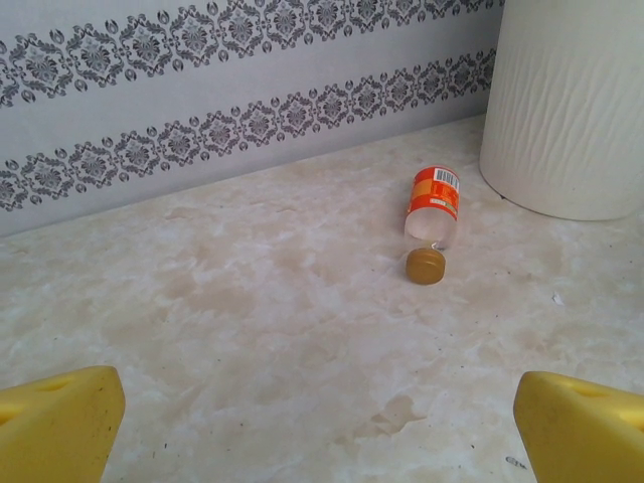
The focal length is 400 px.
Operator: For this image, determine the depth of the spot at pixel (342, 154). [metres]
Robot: About 0.646 m.
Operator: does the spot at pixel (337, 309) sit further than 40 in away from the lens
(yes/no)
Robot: No
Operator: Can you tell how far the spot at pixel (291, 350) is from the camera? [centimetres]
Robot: 38.9 cm, roughly.
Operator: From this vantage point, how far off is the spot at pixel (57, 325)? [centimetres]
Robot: Depth: 43.5 cm.
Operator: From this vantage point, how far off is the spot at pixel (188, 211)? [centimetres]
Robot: Estimated at 56.5 cm.
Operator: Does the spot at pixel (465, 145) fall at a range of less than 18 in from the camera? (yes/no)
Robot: No
